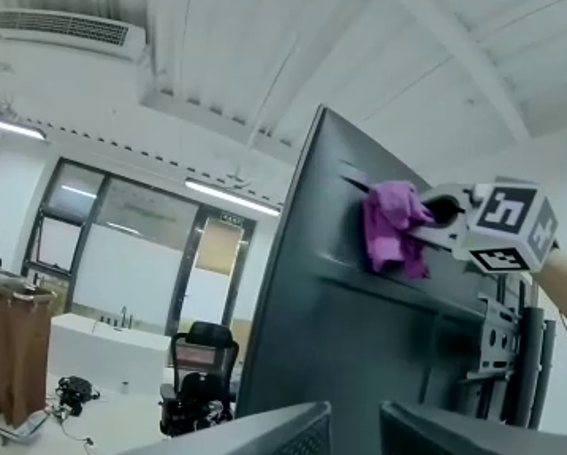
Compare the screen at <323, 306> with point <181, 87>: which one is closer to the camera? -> The screen at <323, 306>, it seems.
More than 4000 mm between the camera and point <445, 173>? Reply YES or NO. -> NO
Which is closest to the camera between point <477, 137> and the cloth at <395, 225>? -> That's the cloth at <395, 225>.
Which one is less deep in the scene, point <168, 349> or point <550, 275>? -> The nearer one is point <550, 275>.
